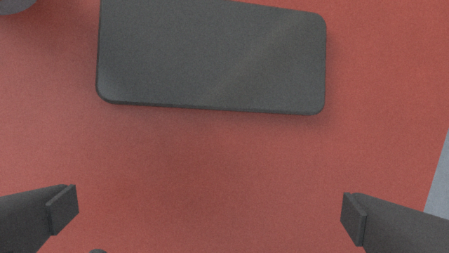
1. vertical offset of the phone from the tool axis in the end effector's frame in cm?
5.4 cm up
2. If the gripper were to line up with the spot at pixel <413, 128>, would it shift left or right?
right
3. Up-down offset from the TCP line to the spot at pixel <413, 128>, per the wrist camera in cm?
0.2 cm up
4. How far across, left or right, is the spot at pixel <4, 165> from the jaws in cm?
11.4 cm to the left
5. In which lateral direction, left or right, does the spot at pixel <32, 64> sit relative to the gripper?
left
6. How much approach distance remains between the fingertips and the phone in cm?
7.7 cm
